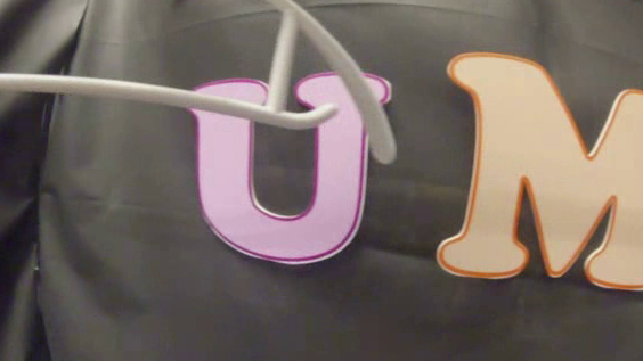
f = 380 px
how far past the spot at <517, 133> is the spot at <15, 140>, depth-wise
A: 12 cm
B: 6 cm
A
What depth does the camera see the spot at <242, 328> at?
A: 29 cm
B: 48 cm
B
Need the farther of the spot at <478, 317> and the spot at <62, 280> from the camera.
A: the spot at <62, 280>
B: the spot at <478, 317>
A
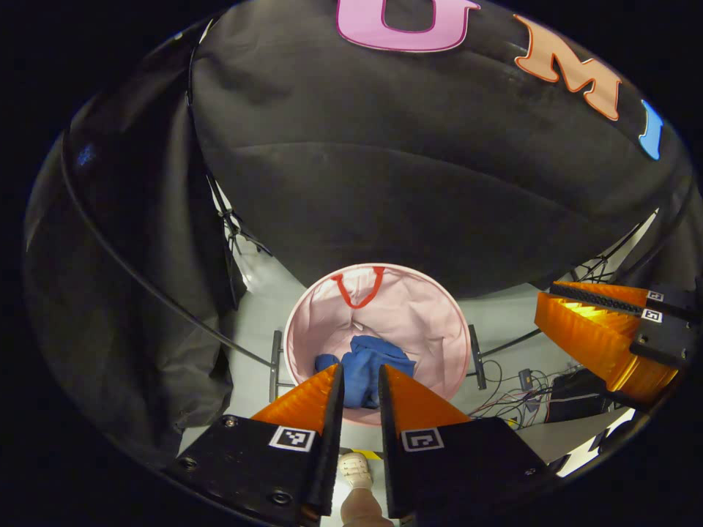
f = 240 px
how far past the spot at <277, 408> is the spot at <489, 139>, depth-wise
A: 28 cm
B: 17 cm
A
What depth does the camera see the spot at <485, 241> at?
A: 57 cm
B: 20 cm
C: 98 cm
D: 34 cm
A
Need the farther of the spot at <250, 135> and the spot at <493, 241> from the camera.
A: the spot at <493, 241>
B: the spot at <250, 135>
A
